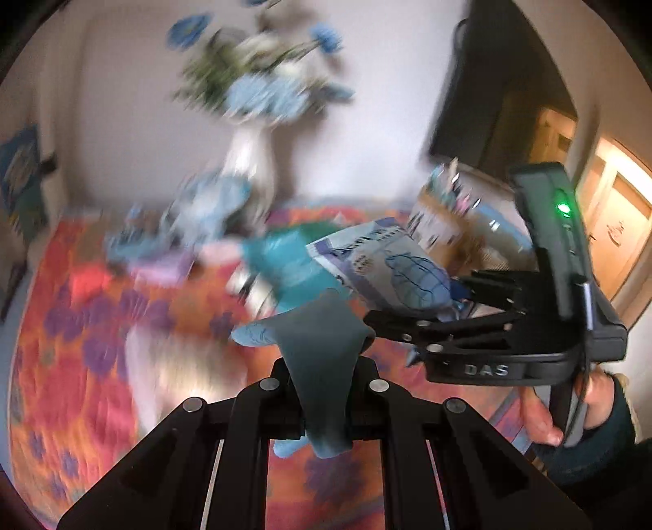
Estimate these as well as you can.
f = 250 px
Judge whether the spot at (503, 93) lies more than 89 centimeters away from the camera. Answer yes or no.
no
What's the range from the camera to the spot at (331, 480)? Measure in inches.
5.6 inches
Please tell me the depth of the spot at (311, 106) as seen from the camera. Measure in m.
0.380 meters
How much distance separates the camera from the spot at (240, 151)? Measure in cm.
28.8 centimeters
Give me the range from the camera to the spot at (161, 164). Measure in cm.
33.9 centimeters
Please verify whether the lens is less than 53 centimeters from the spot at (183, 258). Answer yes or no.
yes
